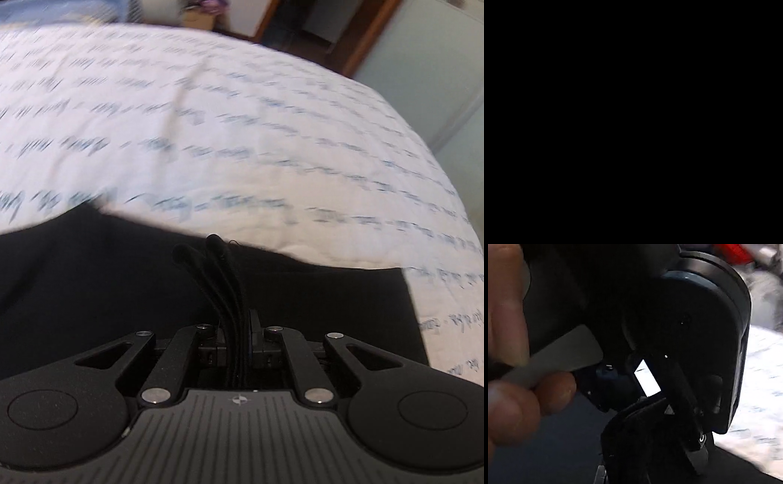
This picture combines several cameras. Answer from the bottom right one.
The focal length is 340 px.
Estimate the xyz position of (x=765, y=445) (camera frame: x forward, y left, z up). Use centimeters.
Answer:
(26.9, -11.1, -6.7)

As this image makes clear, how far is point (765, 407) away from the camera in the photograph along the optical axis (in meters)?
0.335

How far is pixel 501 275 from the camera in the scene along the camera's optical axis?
0.286 feet

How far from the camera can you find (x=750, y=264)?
6.890ft

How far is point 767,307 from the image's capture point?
198.3 cm

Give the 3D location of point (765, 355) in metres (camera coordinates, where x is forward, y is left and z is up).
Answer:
(0.499, -0.200, 0.016)

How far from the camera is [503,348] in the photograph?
94 mm

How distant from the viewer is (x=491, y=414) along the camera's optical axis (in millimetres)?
95

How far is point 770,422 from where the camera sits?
0.308 m

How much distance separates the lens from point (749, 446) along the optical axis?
26.5 cm

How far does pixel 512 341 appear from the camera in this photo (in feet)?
0.310
